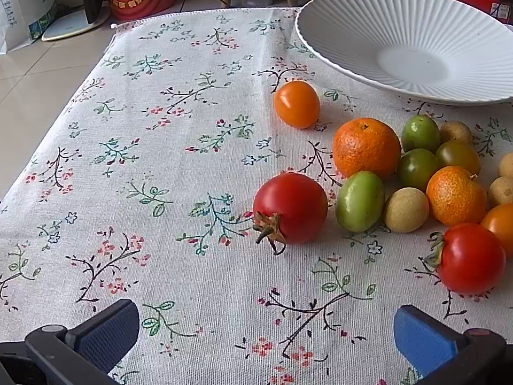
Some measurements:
In the real world, how wide is the red tomato seen at x=292, y=206? Reply in plain English.
1.6 inches wide.
Tell me how far into the scene the matt floral cloth seen at x=134, y=197 sits, measured from the camera. Reply in plain English.
Somewhere near 9.6 inches.
Which is nearer to the camera, would you say: the red tomato seen at x=292, y=206 or the white ribbed plate? Reply in plain English.
the red tomato
